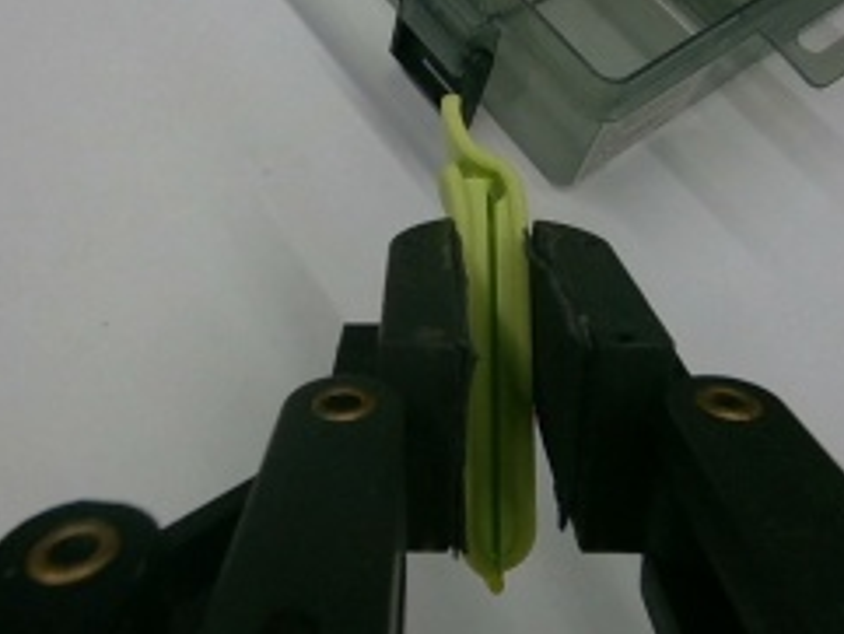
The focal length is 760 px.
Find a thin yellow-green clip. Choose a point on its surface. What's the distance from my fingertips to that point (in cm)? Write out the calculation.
Where the fingertips would meet: at (489, 285), depth ≈ 11.2 cm
Thin yellow-green clip: at (492, 348), depth ≈ 8.7 cm
Ahead = object depth − fingertip depth = 8.7 − 11.2 = -2.5 cm
Right of the fingertips ≈ -0.2 cm
Down from the fingertips ≈ 0.6 cm
Straight-line distance = √(ahead² + right² + down²) = √((-2.5)² + (-0.2)² + 0.6²) = 2.6 cm
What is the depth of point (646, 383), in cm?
6.8
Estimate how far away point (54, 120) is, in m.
0.171
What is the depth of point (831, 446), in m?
0.152
